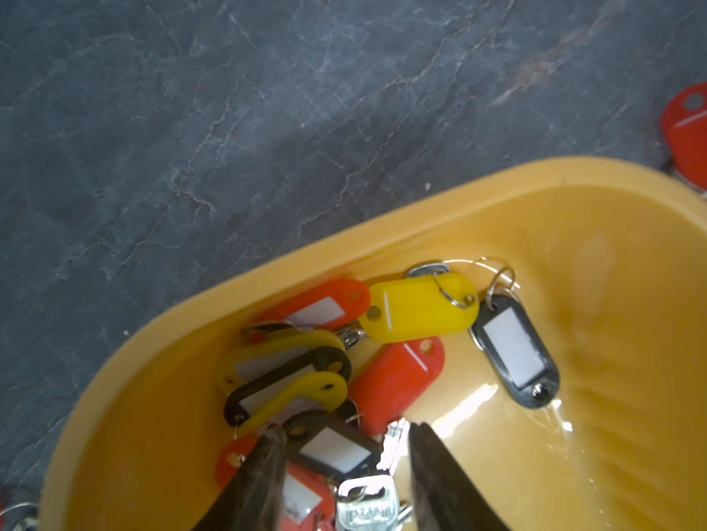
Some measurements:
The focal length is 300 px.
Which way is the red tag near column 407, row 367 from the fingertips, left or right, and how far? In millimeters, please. Compared with the fingertips, the red tag near column 407, row 367 sits off to the side by 24 mm to the right.
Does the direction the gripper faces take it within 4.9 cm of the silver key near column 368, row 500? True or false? true
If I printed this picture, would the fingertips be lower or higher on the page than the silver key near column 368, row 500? In the picture, the fingertips appear higher than the silver key near column 368, row 500.
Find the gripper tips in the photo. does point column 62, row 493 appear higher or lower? In the photo, point column 62, row 493 appears lower than the gripper tips.
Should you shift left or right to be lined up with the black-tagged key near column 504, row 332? Aligning the TCP with the black-tagged key near column 504, row 332 requires a shift to the right.
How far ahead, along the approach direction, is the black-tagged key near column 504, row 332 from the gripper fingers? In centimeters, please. Counting only the direction the gripper points, the black-tagged key near column 504, row 332 is ahead of the jaw tips by 3.3 cm.
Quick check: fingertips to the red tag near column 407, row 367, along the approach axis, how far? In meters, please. Ignoring sideways offset, the red tag near column 407, row 367 is ahead of the fingertips along the gripper's axis by 0.025 m.
